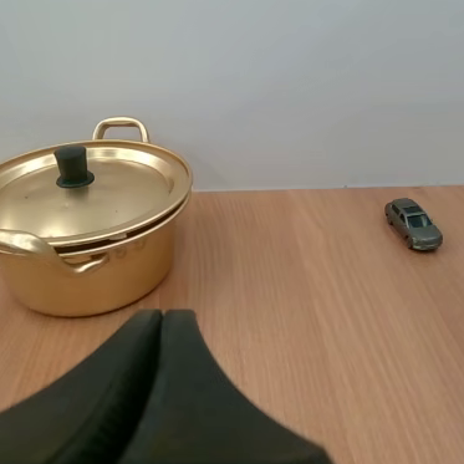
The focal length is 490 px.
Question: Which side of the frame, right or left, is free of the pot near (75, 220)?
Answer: right

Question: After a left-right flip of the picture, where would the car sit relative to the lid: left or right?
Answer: left

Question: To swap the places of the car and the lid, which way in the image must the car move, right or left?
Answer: left

